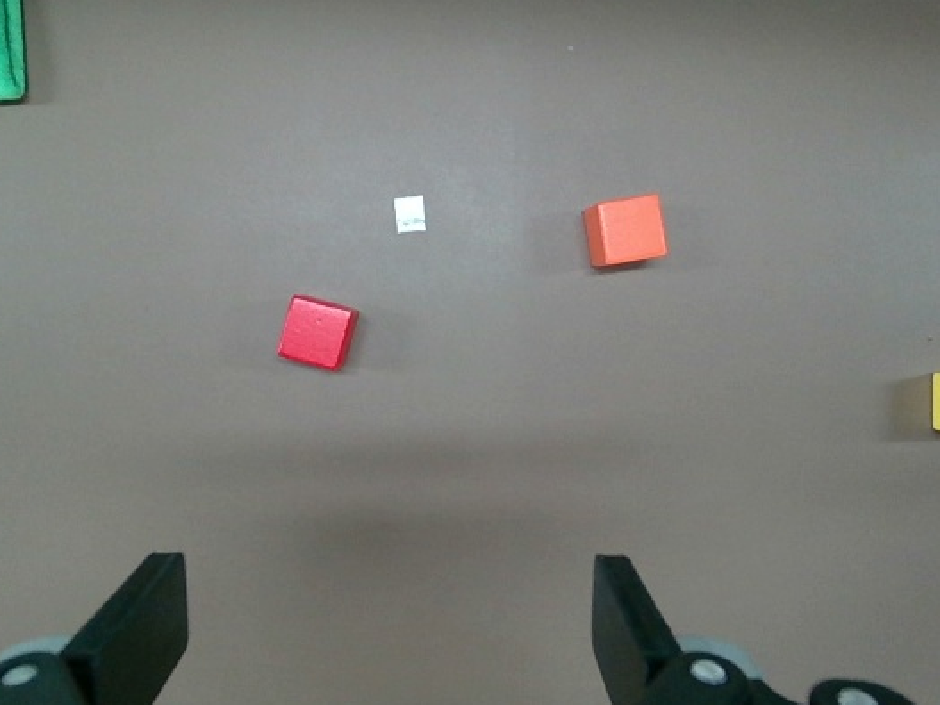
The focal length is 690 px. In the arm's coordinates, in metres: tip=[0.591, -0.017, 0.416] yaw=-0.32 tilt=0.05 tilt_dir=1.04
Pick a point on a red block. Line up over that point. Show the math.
Red block: pixel (316, 327)
Where the gripper would land: (419, 364)
Gap right in the image ≈ -0.079 m
Gap up in the image ≈ 0.037 m
Image right, in the arm's axes = (cos(yaw), sin(yaw)) = (cos(-0.32), sin(-0.32)) = (0.949, -0.315)
Image up, in the arm's axes = (-sin(yaw), cos(yaw)) = (0.315, 0.949)
Move = gap right · image right + gap up · image up = -0.079 · (0.949, -0.315) + 0.037 · (0.315, 0.949) = (-0.063, 0.060) m
New position = tip + move = (0.591, -0.017) + (-0.063, 0.060) = (0.528, 0.043) m
Length of the move = √((-0.063)² + 0.060²) = 0.087 m
Lined up before moving (within 0.02 m)? 0.087 ≥ 0.02, so no
